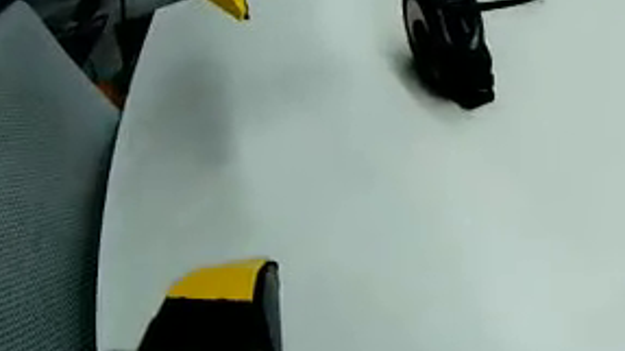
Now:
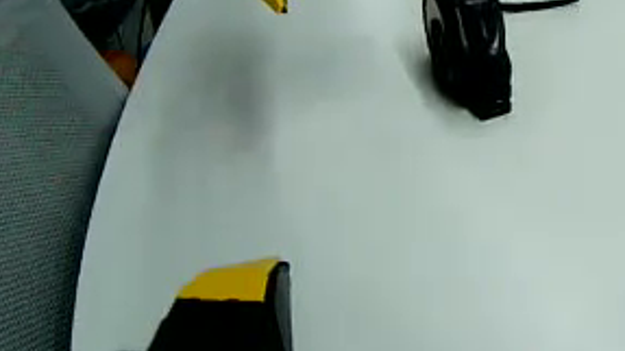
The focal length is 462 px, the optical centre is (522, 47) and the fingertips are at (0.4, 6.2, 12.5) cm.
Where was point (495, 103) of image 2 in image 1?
[480, 93]
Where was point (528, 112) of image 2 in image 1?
[508, 104]
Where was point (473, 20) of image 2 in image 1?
[454, 18]
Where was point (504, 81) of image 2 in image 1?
[486, 73]
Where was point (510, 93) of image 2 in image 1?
[493, 83]
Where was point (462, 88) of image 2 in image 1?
[448, 83]
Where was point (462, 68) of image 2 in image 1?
[446, 65]
